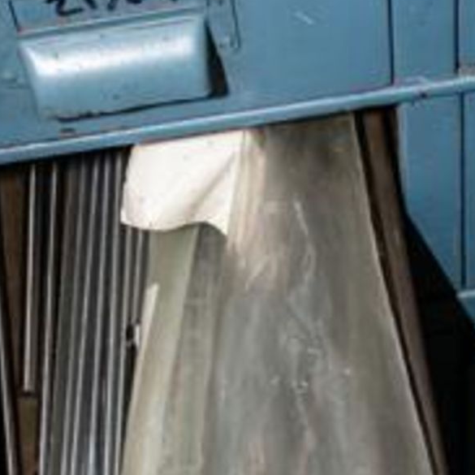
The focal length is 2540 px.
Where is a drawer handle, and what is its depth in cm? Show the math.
Position in the image: (119, 66)
Edge pixels: (28, 76), (212, 56)
Size in the image = sqrt((212 - 28)**2 + (76 - 56)**2) = 185 px
Real size ~ 6.1 cm
Depth = focal length * real size / size in the image = 2540 * 6.1 / 185 = 83.8 cm
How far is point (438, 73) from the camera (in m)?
0.868
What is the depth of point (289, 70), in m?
0.864
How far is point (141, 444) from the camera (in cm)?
90.4
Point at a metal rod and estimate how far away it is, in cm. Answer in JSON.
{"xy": [45, 385], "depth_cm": 95.3}
